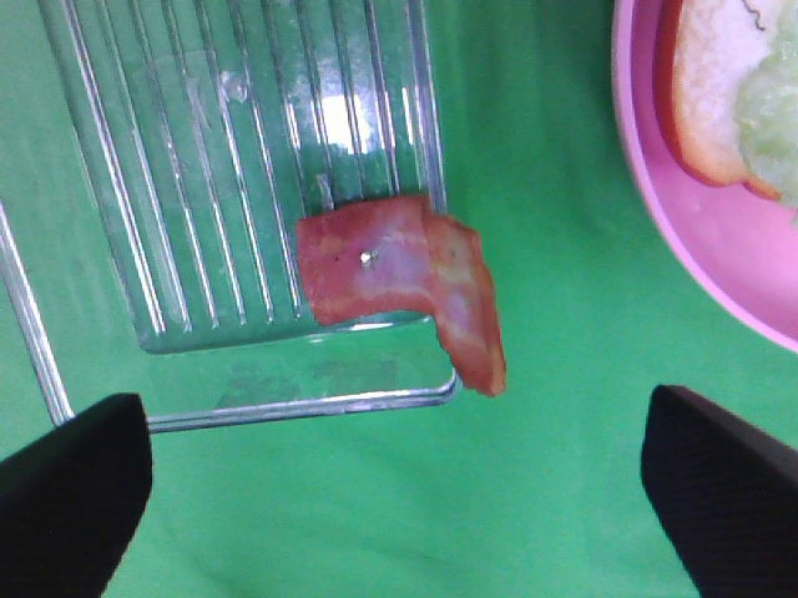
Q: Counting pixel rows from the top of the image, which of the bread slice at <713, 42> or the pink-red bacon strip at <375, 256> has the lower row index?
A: the bread slice
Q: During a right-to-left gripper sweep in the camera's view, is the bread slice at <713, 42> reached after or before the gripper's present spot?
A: before
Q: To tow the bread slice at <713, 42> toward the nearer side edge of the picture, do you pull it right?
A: yes
